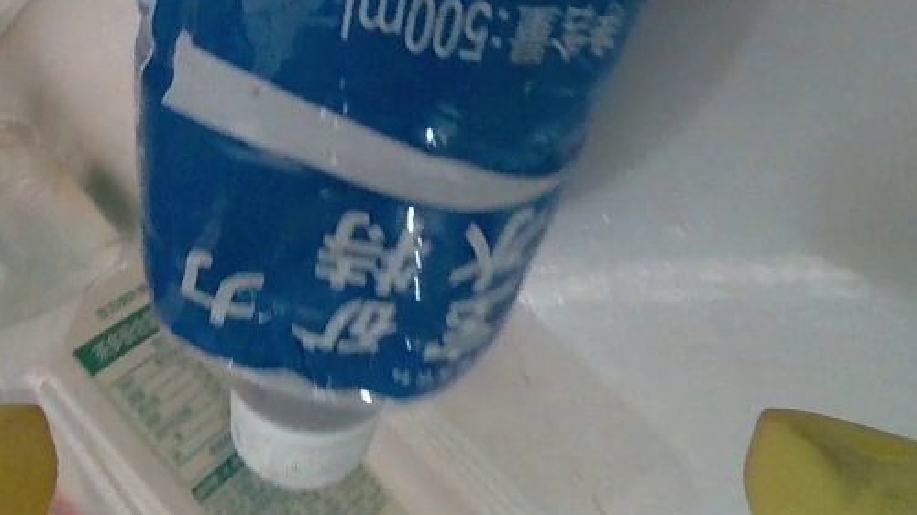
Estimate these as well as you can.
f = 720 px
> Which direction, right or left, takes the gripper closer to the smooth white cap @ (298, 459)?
left
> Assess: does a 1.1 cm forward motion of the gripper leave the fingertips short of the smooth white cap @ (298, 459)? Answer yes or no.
yes
